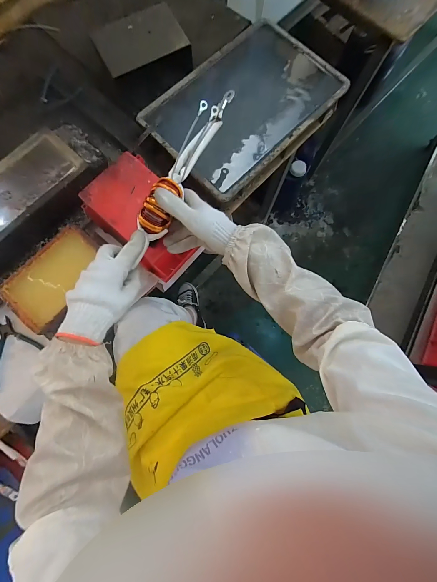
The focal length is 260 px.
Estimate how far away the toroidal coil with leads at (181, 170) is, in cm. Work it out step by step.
Endpoints: (229, 90), (151, 242)
True size ≈ 29.3 cm
Size in pixels = √((229 - 151)² + (242 - 90)²) = 171 px
Depth = focal length · true size / size in pixels = 260 · 29.3 / 171 = 44.5 cm
